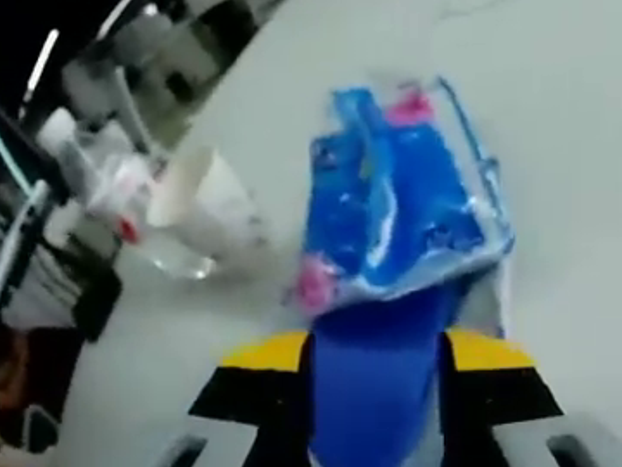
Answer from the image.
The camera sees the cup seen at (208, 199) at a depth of 207 mm.
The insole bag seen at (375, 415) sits 146 mm from the camera.
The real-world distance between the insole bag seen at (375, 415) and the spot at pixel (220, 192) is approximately 147 mm.
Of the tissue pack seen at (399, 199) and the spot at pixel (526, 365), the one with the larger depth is the tissue pack seen at (399, 199).
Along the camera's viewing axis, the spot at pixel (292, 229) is 265 mm out.
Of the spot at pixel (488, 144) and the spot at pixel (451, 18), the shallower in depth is the spot at pixel (488, 144).
